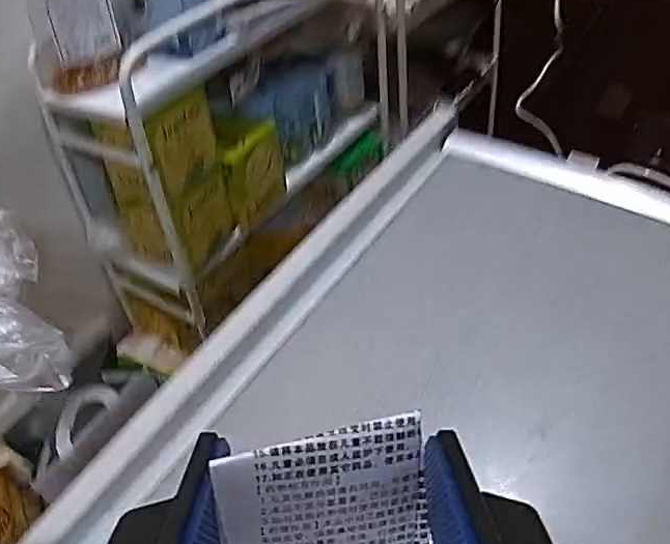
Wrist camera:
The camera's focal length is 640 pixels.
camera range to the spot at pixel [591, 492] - 311 millimetres.
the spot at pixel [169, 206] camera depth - 707 millimetres.
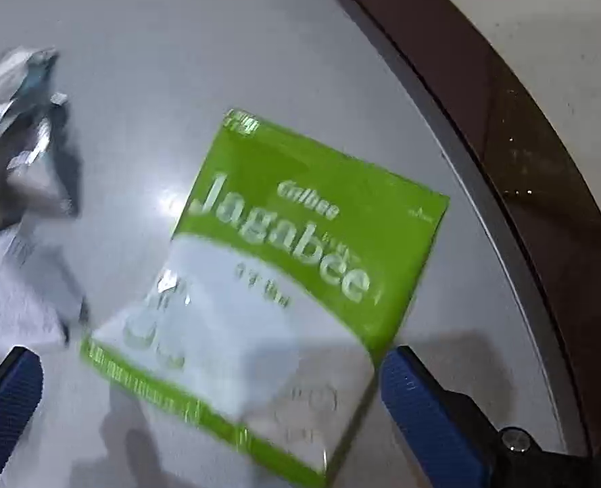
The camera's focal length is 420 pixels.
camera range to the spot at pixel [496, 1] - 91 millimetres.
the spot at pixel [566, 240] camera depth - 131 millimetres.
